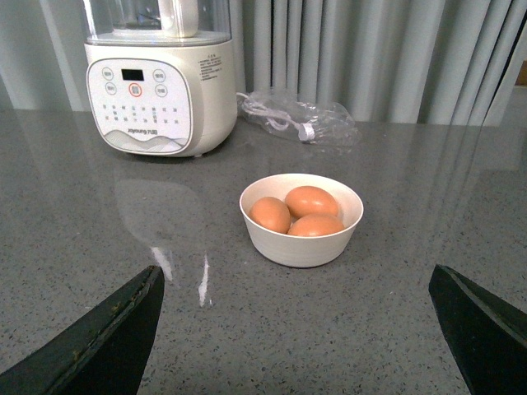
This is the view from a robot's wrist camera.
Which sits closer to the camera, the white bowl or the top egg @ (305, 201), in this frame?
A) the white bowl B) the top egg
A)

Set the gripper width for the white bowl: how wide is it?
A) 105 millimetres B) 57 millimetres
A)

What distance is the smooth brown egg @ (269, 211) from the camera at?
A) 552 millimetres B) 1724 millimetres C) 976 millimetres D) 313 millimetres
D)

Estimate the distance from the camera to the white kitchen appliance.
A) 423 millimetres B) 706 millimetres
A)

